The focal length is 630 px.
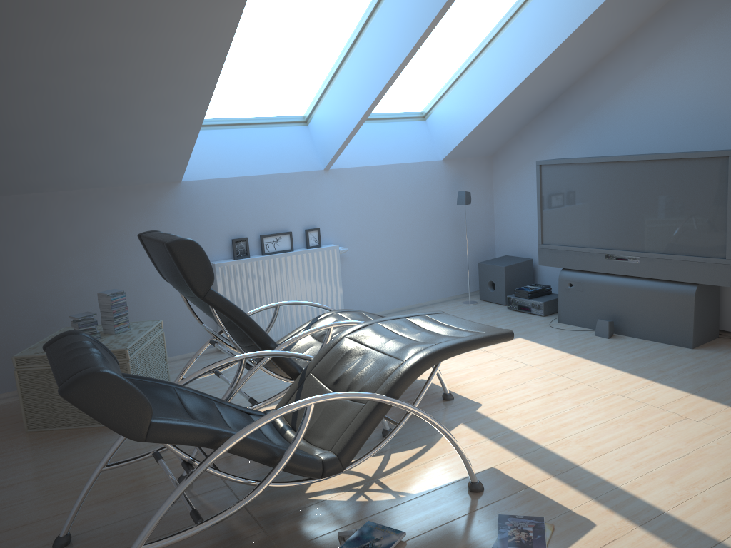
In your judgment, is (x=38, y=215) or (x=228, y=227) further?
(x=228, y=227)

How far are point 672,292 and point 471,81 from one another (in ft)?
8.77

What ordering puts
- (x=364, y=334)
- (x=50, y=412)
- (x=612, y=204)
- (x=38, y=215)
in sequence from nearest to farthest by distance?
(x=364, y=334)
(x=50, y=412)
(x=38, y=215)
(x=612, y=204)

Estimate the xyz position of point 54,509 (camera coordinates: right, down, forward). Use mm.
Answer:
(-1523, 1153, 3102)

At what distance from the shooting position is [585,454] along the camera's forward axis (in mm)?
3244

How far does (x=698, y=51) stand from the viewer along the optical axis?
15.8 ft

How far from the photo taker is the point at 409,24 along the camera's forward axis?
14.6 ft

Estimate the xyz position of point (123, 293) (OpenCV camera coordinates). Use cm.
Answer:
(-169, 14, 441)

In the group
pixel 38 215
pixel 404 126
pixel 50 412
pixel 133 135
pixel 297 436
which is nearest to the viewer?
pixel 297 436

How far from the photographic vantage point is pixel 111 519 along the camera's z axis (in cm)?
297

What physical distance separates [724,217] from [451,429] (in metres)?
2.52

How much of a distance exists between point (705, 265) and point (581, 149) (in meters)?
1.77

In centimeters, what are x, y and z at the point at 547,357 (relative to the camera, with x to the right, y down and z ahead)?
(137, 63, 477)

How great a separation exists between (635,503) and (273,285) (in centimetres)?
362

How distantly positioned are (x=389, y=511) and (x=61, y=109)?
120 inches

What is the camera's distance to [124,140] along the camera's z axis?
4.43 metres

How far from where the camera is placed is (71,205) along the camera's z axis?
191 inches

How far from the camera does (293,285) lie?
5.75 metres

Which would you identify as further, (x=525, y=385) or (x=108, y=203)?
(x=108, y=203)

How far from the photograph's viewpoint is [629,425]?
11.6ft

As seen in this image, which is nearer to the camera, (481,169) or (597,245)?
(597,245)

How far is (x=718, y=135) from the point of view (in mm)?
4781

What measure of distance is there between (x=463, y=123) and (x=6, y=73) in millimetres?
4040
